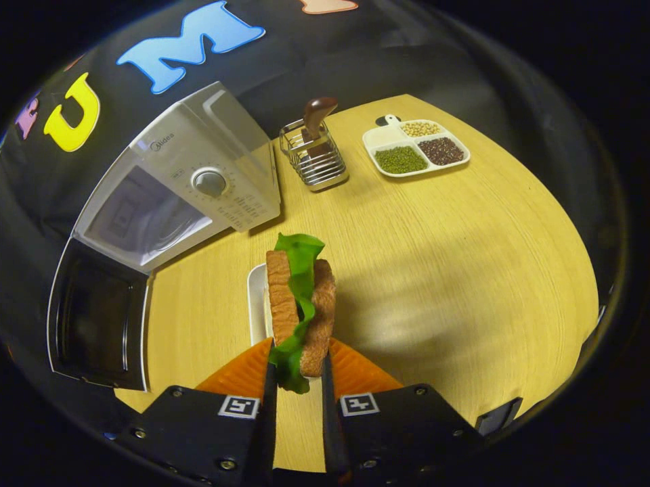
[request] Estimate the distance that separates the surface at x=342, y=397 and the surface at x=403, y=295. I need it in m.
[reply] around 0.161 metres
[request] Does the camera see the surface at x=344, y=342 at a greater distance than the surface at x=439, y=116?
[reply] no
[request] How far away does the surface at x=342, y=397 sit from the point where this was shot (m)?
[reply] around 0.067 metres
[request] Tell me how far into the scene the surface at x=455, y=339 sits, measured from the camera. I need it in m.
[reply] around 0.165 metres
[request] Looking at this photo, what's the depth of the surface at x=181, y=281 (m)?
[reply] around 0.367 metres
[request] How far is the surface at x=254, y=370 from where the picture was taken (m)?
[reply] around 0.089 metres
